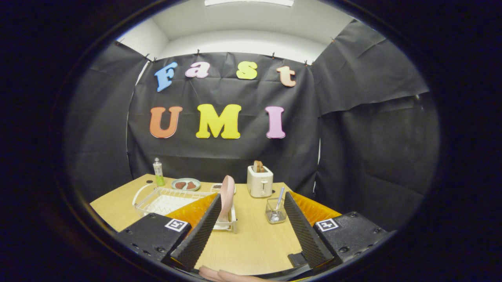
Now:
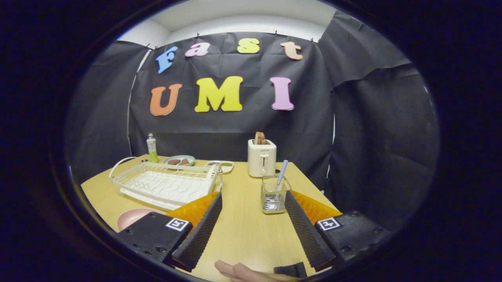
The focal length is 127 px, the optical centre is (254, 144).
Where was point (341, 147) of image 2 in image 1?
[325, 167]
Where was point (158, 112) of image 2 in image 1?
[159, 135]
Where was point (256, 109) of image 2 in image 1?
[252, 137]
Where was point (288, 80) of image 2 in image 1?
[282, 109]
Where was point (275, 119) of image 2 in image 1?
[269, 146]
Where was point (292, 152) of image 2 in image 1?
[283, 173]
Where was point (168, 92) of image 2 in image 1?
[168, 114]
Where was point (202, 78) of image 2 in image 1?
[202, 103]
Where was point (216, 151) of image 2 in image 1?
[216, 173]
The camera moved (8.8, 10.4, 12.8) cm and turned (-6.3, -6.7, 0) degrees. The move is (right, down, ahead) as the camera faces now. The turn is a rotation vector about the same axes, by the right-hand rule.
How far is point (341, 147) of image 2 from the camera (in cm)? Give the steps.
Match in image 1: (325, 167)
Lens distortion: too large to triangulate
Estimated depth: about 75.5 cm
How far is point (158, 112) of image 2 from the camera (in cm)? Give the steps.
Match in image 1: (159, 135)
Lens distortion: too large to triangulate
Estimated depth: about 77.8 cm
